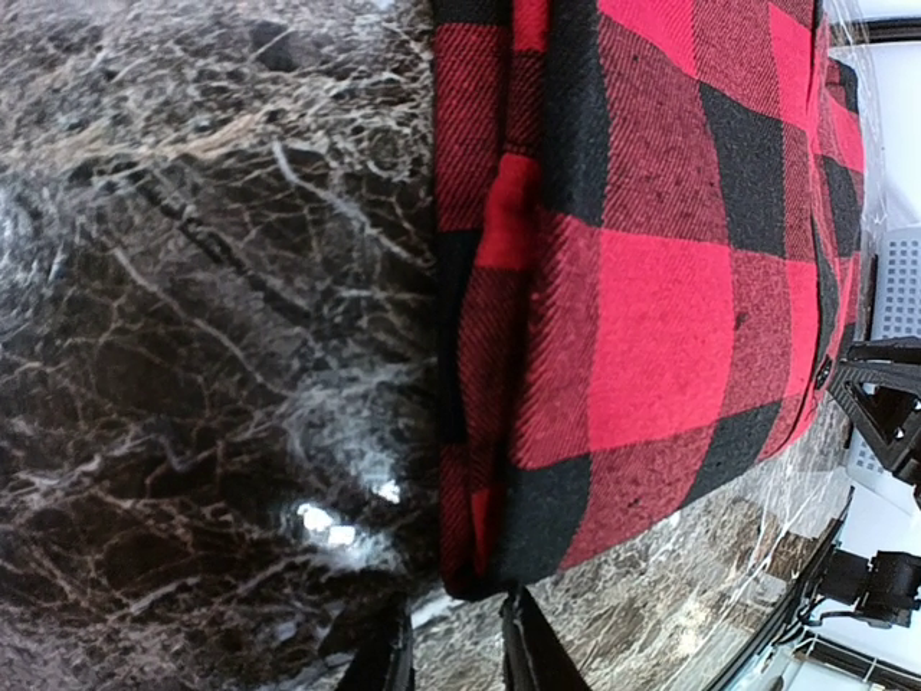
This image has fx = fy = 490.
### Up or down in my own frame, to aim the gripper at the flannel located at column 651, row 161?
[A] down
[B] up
B

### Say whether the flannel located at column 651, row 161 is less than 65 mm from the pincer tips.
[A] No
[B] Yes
A

